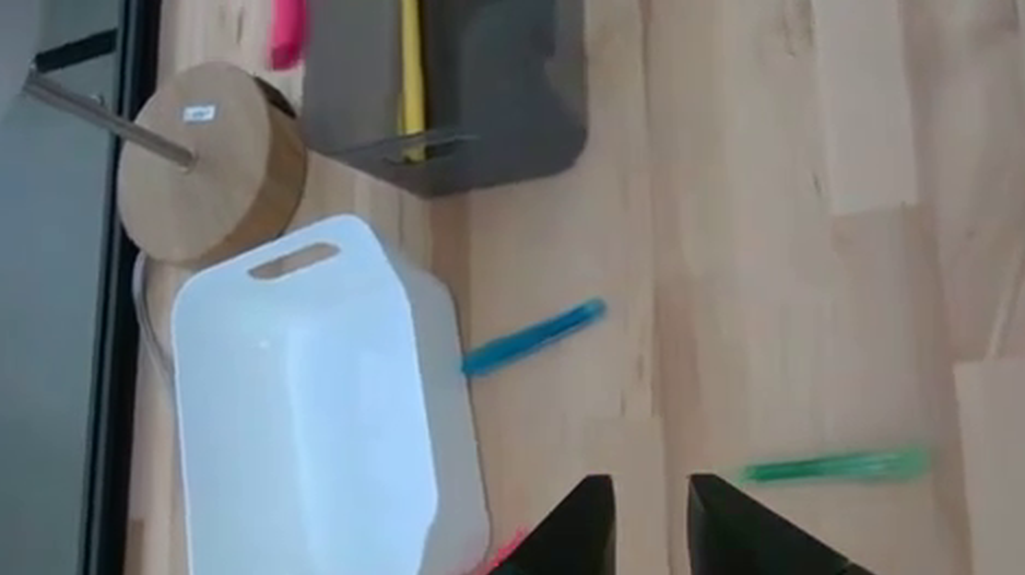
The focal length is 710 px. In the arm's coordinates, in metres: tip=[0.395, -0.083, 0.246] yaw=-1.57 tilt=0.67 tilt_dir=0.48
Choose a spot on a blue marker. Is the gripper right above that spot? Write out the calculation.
Blue marker: pixel (510, 348)
Spot straight below the gripper: (793, 544)
Gap right in the image ≈ -0.147 m
Gap up in the image ≈ 0.109 m
Image right, in the arm's axes = (cos(yaw), sin(yaw)) = (cos(-1.57), sin(-1.57)) = (0.001, -1.000)
Image up, in the arm's axes = (-sin(yaw), cos(yaw)) = (1.000, 0.001)
Move = gap right × image right + gap up × image up = -0.147 × (0.001, -1.000) + 0.109 × (1.000, 0.001) = (0.109, 0.147) m
Goal = tip + move = (0.395, -0.083) + (0.109, 0.147) = (0.504, 0.064) m
Distance to move = √(0.109² + 0.147²) = 0.183 m
Lined up (within 0.02 m)? 0.183 ≥ 0.02, so no
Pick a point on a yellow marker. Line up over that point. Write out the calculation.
Yellow marker: pixel (414, 68)
Spot straight below the gripper: (793, 544)
Gap right in the image ≈ -0.208 m
Gap up in the image ≈ 0.292 m
Image right, in the arm's axes = (cos(yaw), sin(yaw)) = (cos(-1.57), sin(-1.57)) = (0.001, -1.000)
Image up, in the arm's axes = (-sin(yaw), cos(yaw)) = (1.000, 0.001)
Move = gap right × image right + gap up × image up = -0.208 × (0.001, -1.000) + 0.292 × (1.000, 0.001) = (0.292, 0.208) m
Goal = tip + move = (0.395, -0.083) + (0.292, 0.208) = (0.687, 0.125) m
Distance to move = √(0.292² + 0.208²) = 0.359 m
Lined up already (within 0.02 m)? 0.359 ≥ 0.02, so no
